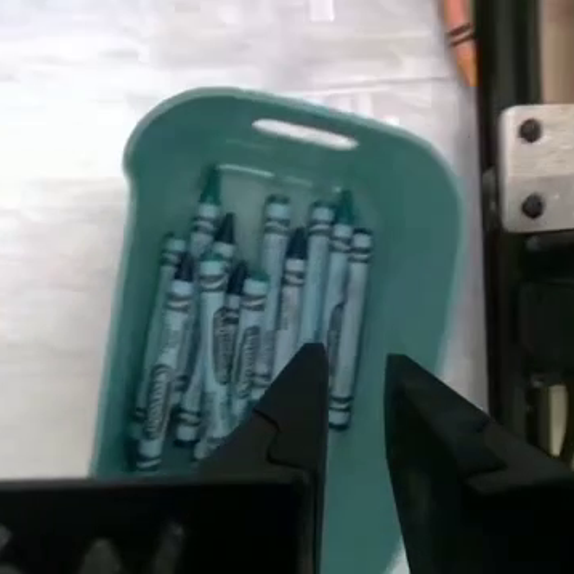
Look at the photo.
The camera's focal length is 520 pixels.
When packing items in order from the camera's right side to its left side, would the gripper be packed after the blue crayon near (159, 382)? no
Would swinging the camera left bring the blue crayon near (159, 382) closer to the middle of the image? yes
